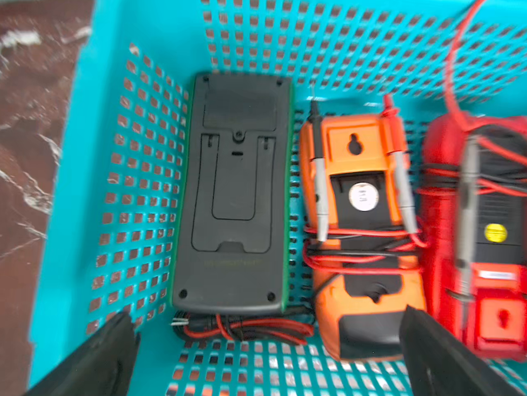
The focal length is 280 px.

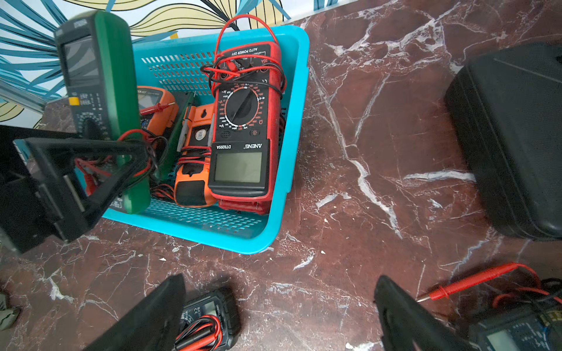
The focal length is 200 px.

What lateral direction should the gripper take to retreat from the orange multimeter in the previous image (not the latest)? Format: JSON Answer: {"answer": "left"}
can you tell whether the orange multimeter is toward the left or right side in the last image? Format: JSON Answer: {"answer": "left"}
